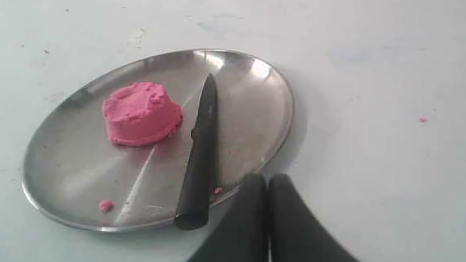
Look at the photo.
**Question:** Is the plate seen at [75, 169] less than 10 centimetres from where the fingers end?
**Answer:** no

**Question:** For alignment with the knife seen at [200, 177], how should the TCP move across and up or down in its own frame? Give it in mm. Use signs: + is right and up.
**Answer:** [-45, -99]

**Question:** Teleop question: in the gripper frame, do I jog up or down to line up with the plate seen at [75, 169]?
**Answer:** down

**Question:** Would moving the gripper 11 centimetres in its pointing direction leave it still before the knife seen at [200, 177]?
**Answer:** yes

